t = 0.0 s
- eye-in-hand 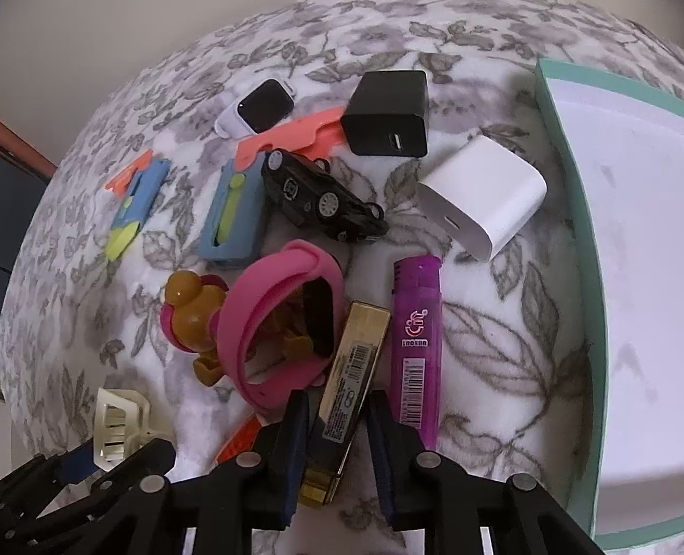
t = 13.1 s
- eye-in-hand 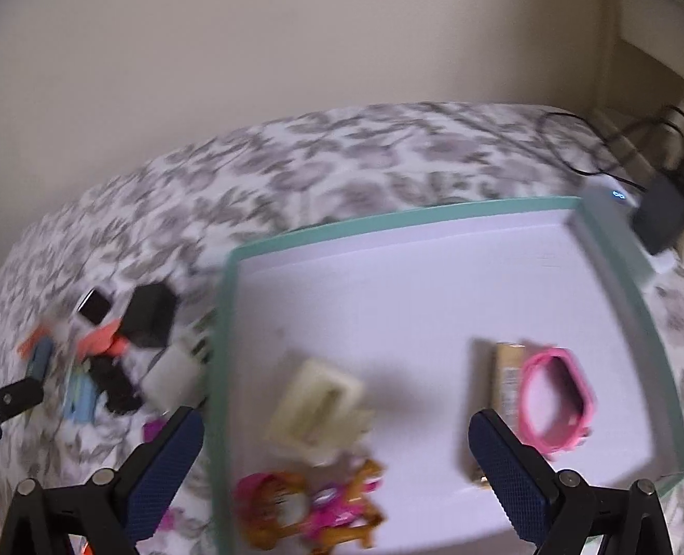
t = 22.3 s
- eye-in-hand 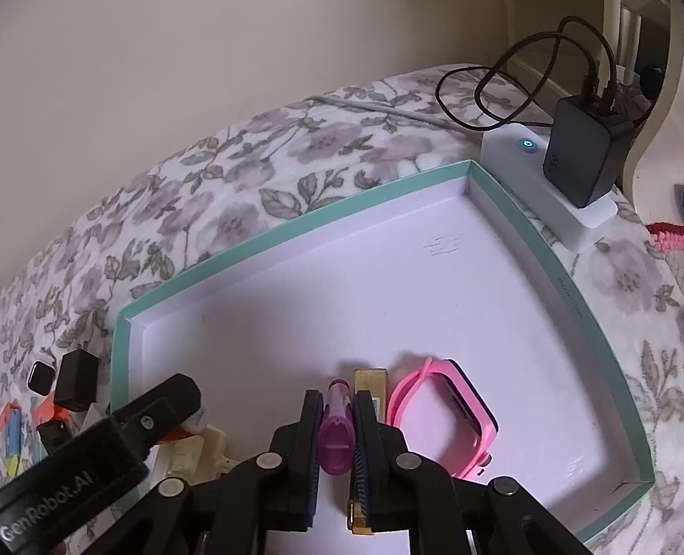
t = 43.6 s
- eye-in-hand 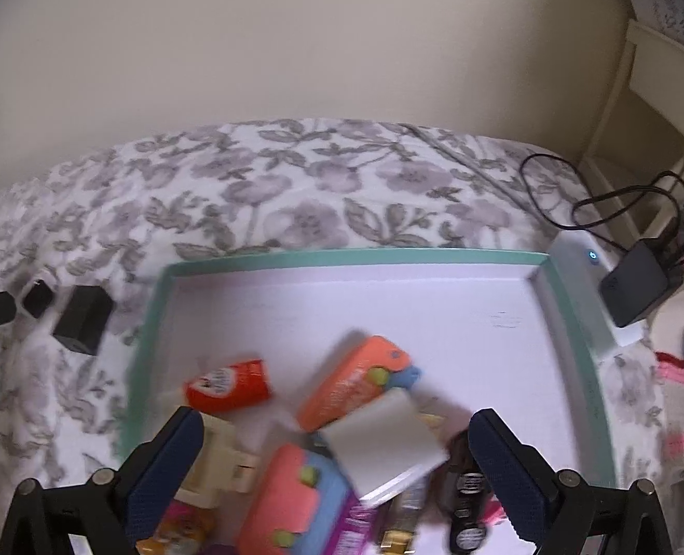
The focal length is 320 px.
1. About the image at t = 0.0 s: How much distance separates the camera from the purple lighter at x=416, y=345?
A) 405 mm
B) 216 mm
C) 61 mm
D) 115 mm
D
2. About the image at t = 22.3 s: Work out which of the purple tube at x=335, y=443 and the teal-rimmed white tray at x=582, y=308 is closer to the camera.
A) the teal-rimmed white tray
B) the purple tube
B
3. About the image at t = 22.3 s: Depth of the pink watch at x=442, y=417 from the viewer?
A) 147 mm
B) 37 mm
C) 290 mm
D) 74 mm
A
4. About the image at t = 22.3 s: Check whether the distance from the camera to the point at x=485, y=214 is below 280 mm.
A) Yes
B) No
A
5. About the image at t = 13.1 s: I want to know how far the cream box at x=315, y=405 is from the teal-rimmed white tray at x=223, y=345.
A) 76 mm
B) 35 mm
A
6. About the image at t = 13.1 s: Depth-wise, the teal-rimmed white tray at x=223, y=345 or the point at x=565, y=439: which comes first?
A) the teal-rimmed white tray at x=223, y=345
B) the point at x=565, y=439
B
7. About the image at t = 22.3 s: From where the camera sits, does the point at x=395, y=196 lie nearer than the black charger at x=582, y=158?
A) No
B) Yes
A
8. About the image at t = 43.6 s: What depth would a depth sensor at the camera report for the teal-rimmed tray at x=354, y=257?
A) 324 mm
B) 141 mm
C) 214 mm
C
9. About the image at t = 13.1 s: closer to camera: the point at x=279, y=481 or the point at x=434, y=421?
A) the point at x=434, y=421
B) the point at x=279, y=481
B
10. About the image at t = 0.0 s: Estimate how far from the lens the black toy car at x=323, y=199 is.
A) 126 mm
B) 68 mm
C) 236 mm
A
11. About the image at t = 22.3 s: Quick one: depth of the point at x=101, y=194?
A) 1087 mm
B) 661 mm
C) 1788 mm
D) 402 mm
D
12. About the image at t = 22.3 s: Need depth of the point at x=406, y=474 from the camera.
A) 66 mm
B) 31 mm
A
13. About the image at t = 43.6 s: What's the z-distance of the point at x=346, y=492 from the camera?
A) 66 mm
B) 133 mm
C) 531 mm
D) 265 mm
B
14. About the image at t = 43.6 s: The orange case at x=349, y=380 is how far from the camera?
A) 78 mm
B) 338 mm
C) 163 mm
C
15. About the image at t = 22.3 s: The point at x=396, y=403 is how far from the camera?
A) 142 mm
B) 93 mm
A
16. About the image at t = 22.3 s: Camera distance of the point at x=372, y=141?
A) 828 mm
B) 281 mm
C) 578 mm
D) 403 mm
B
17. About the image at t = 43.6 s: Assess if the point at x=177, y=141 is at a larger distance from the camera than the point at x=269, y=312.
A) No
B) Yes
B
